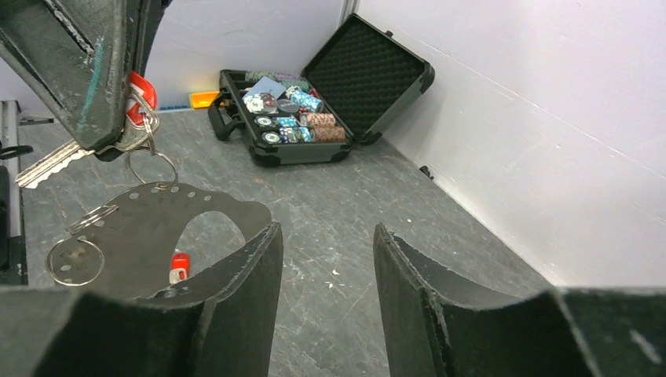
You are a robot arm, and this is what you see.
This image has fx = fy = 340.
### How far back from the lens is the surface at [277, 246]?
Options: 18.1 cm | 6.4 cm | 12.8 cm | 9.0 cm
12.8 cm

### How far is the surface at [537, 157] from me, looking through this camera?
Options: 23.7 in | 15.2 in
23.7 in

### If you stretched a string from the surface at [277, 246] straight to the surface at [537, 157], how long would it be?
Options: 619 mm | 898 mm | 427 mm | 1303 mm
619 mm

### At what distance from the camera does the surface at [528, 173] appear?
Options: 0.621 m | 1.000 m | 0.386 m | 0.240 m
0.621 m

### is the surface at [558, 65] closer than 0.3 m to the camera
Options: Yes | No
No

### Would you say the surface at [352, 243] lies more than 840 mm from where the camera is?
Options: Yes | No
No

